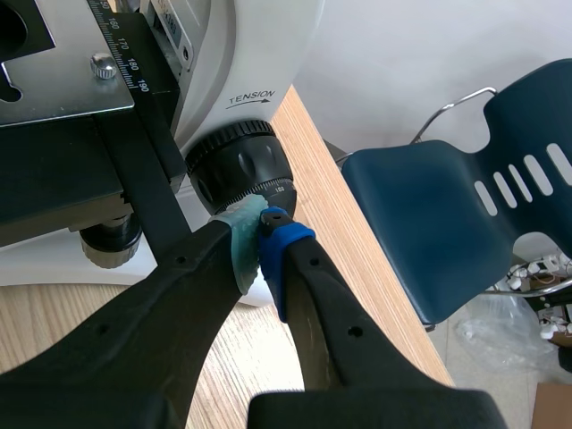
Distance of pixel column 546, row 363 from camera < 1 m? No
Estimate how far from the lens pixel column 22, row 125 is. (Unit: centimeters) Approximately 10.7 cm
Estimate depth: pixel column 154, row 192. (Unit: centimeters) Approximately 11.8 cm
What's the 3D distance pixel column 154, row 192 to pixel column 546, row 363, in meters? Approximately 1.951 m
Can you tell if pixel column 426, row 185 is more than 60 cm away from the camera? Yes
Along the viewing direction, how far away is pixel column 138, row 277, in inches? Approximately 9.2 in
